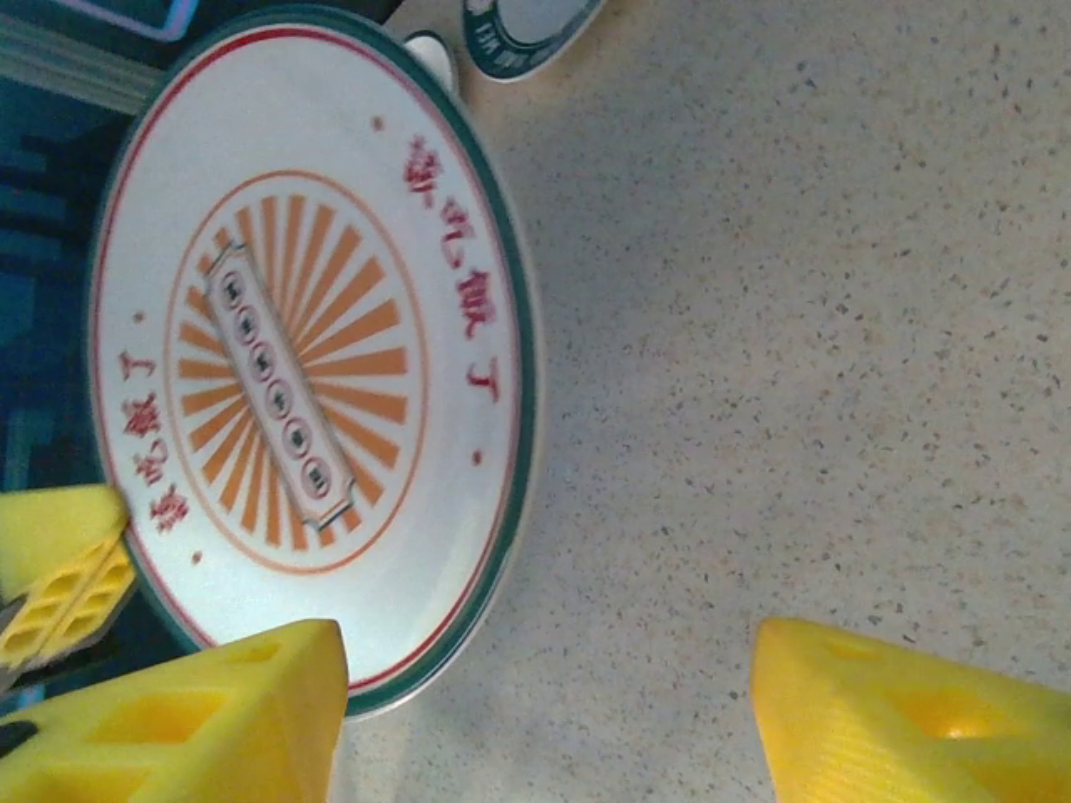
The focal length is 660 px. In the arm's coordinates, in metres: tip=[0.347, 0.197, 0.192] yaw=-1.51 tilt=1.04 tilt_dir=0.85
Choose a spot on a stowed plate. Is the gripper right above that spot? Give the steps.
Stowed plate: at (313, 327)
Spot straight below the gripper: (983, 582)
Error right in the picture ~ -0.095 m
Error up in the picture ~ 0.072 m
Picture right, in the arm's axes = (cos(yaw), sin(yaw)) = (cos(-1.51), sin(-1.51)) = (0.061, -0.998)
Picture up, in the arm's axes = (-sin(yaw), cos(yaw)) = (0.998, 0.061)
Move = error right * picture right + error up * picture up = -0.095 * (0.061, -0.998) + 0.072 * (0.998, 0.061) = (0.066, 0.099) m
Goal = tip + move = (0.347, 0.197) + (0.066, 0.099) = (0.413, 0.296) m
Distance to move = sqrt(0.066**2 + 0.099**2) = 0.119 m
Lined up (within 0.02 m)? 0.119 >= 0.02, so no
